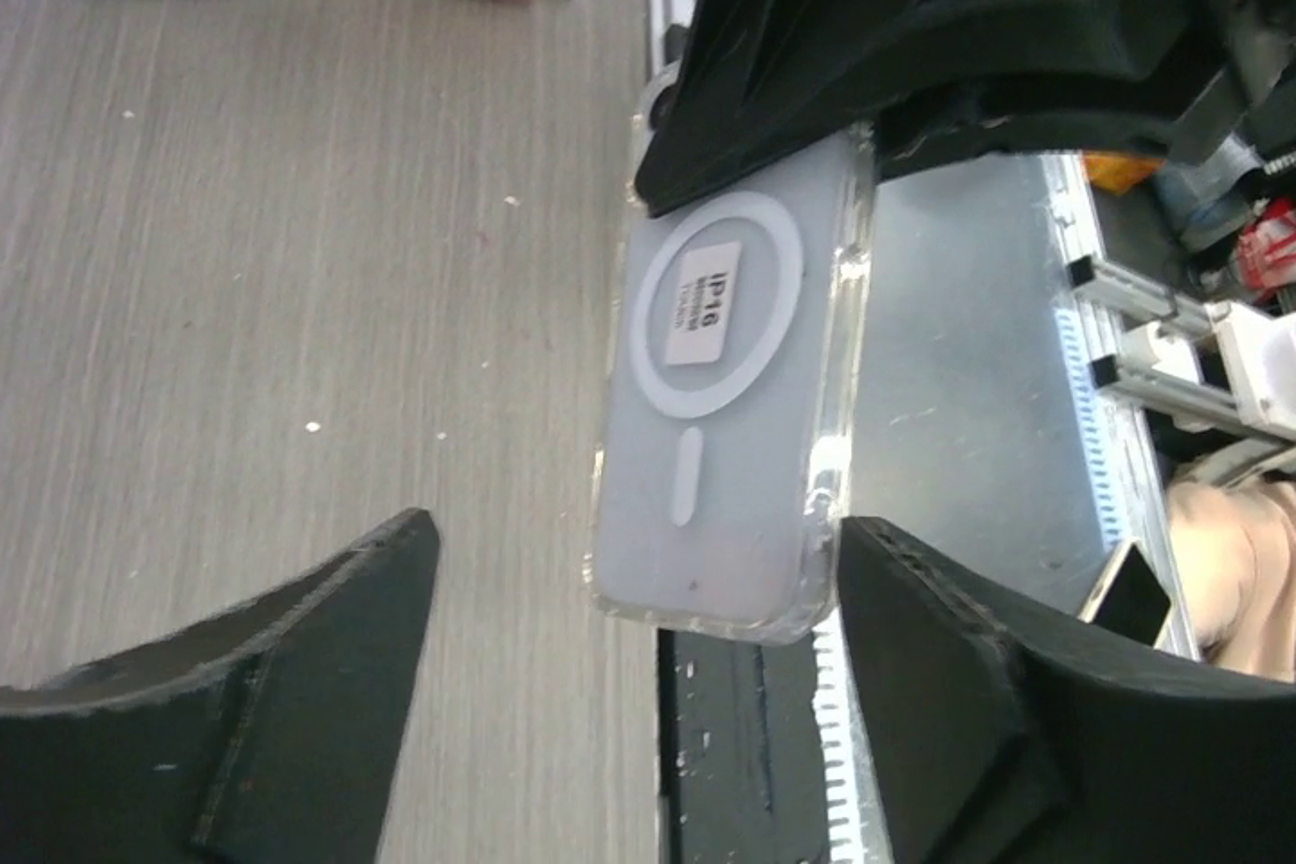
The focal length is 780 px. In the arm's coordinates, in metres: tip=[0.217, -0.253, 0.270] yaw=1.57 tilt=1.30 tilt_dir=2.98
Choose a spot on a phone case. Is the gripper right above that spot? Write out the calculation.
Phone case: pixel (717, 389)
Spot straight below the gripper: (371, 657)
Gap right in the image ≈ 0.019 m
Gap up in the image ≈ 0.036 m
Image right, in the arm's axes = (cos(yaw), sin(yaw)) = (cos(1.57), sin(1.57)) = (0.001, 1.000)
Image up, in the arm's axes = (-sin(yaw), cos(yaw)) = (-1.000, 0.001)
Move = gap right * image right + gap up * image up = 0.019 * (0.001, 1.000) + 0.036 * (-1.000, 0.001) = (-0.036, 0.019) m
New position = tip + move = (0.217, -0.253) + (-0.036, 0.019) = (0.181, -0.234) m
Distance to move = sqrt((-0.036)^2 + 0.019^2) = 0.041 m
Lined up (within 0.02 m)? 0.041 >= 0.02, so no
